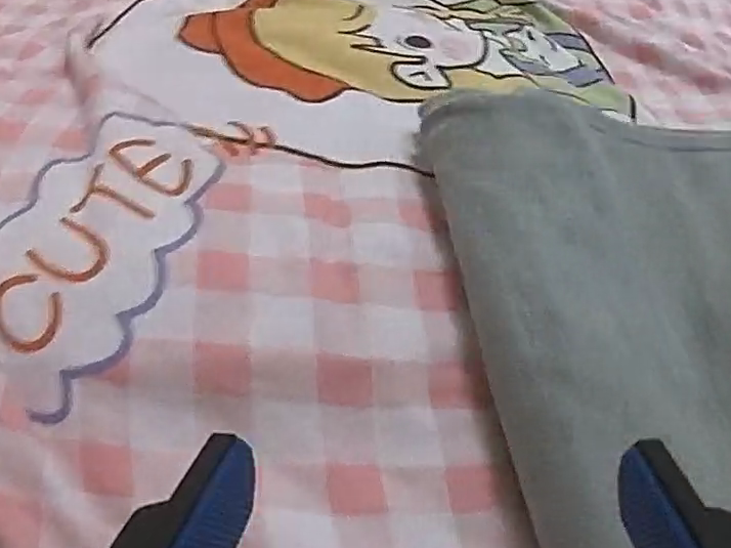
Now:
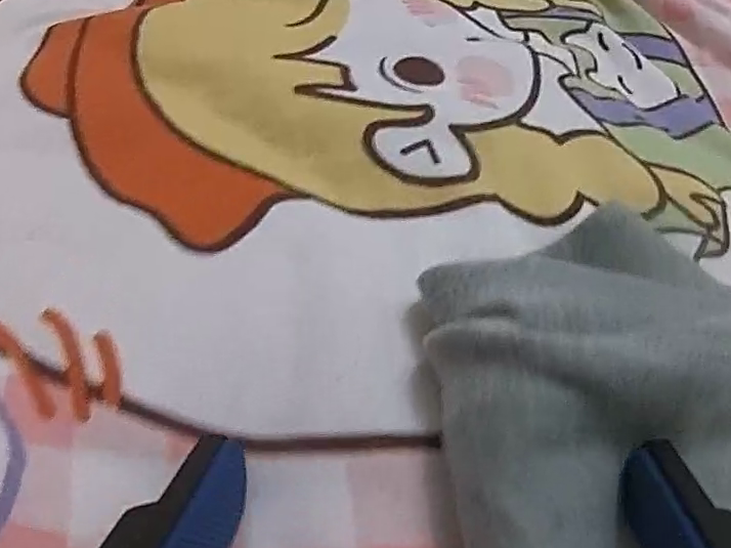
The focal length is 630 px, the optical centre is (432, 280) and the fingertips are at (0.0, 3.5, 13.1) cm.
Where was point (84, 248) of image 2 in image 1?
[245, 100]
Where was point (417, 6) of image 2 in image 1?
[415, 15]
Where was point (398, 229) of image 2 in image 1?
[409, 106]
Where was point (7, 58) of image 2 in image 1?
[161, 29]
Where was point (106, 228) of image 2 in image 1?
[256, 95]
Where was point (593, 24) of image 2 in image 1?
[525, 26]
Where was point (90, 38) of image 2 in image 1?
[220, 20]
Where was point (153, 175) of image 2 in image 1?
[277, 77]
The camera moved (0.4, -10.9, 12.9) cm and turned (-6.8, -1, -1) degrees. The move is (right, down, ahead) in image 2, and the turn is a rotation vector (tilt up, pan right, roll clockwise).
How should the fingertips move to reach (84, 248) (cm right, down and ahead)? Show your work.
In image 1: (245, 100)
Lens distortion: too large to triangulate
Estimated depth ≈ 13.6 cm
Right of the camera ≈ -8.5 cm
Down from the camera ≈ -0.8 cm
From the fingertips = (right, down, depth) - fingertips = (-8.5, -0.8, 13.6) - (0.0, 3.5, 13.1) = (-8.5, -4.3, 0.5) cm
Would the fingertips close on that exact spot? no
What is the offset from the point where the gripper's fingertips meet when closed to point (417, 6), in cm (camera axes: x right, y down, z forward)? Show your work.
In image 1: (415, 15)
Lens distortion: too large to triangulate
Estimated depth ≈ 22.5 cm
Right of the camera ≈ -0.6 cm
Down from the camera ≈ -10.5 cm
From the fingertips = (right, down, depth) - fingertips = (-0.6, -10.5, 22.5) - (0.0, 3.5, 13.1) = (-0.6, -14.0, 9.4) cm
Would the fingertips close on that exact spot? no
